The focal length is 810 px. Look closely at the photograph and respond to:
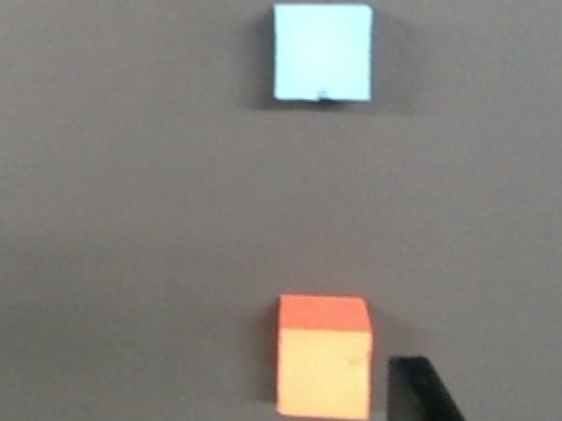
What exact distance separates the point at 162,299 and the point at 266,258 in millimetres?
85

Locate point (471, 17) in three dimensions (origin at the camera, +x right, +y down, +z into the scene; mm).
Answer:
(131, -134, 559)

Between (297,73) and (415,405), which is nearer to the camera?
(415,405)

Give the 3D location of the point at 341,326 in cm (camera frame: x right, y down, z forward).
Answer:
(3.9, 7.7, 56.5)

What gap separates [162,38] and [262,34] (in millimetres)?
72

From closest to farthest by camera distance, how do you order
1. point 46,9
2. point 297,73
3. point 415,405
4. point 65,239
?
point 415,405, point 297,73, point 46,9, point 65,239

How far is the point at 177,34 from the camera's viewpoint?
1.845ft

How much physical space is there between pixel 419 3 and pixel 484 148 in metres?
0.112

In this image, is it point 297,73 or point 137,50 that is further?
point 137,50

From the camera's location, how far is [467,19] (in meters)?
0.559

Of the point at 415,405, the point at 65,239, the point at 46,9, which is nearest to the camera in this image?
the point at 415,405

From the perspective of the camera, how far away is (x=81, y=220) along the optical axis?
0.599 metres

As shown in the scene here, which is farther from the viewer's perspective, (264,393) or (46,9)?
(264,393)

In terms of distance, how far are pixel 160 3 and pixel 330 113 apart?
14.5cm

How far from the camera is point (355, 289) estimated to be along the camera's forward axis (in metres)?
0.610

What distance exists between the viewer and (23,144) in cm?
58.4

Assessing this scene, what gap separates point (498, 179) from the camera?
1.929 ft

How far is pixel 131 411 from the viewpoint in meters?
0.638

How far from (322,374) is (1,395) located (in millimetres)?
261

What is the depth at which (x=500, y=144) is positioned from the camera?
0.581m

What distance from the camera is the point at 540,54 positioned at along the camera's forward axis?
0.565 meters

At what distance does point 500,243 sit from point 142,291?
264mm

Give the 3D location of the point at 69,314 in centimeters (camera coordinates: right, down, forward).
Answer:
(-16.3, 7.9, 61.8)
